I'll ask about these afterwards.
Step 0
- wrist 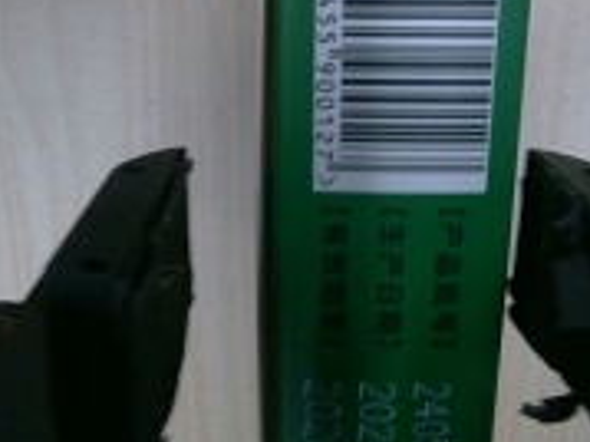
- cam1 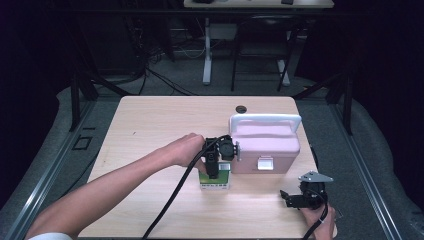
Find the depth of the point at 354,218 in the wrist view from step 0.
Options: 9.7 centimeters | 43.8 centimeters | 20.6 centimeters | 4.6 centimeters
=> 9.7 centimeters
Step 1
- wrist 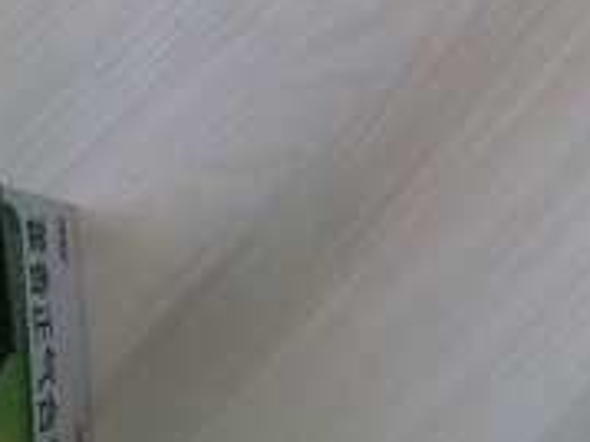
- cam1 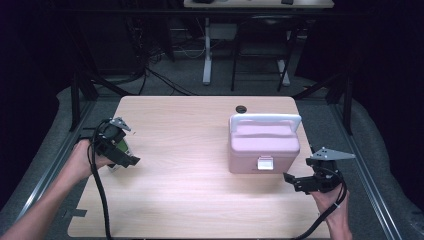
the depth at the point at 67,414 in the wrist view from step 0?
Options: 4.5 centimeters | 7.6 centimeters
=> 7.6 centimeters
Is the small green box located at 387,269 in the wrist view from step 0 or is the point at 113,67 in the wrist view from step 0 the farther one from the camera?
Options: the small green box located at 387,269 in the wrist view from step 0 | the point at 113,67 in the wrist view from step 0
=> the point at 113,67 in the wrist view from step 0
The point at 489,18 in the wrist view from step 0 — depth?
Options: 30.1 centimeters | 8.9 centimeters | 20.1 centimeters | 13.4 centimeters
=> 8.9 centimeters
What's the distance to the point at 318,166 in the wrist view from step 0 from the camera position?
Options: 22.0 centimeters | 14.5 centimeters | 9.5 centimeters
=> 9.5 centimeters
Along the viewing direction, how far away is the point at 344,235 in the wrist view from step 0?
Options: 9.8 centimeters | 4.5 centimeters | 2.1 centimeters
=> 9.8 centimeters
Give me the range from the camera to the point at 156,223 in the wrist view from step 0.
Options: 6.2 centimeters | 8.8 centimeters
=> 8.8 centimeters
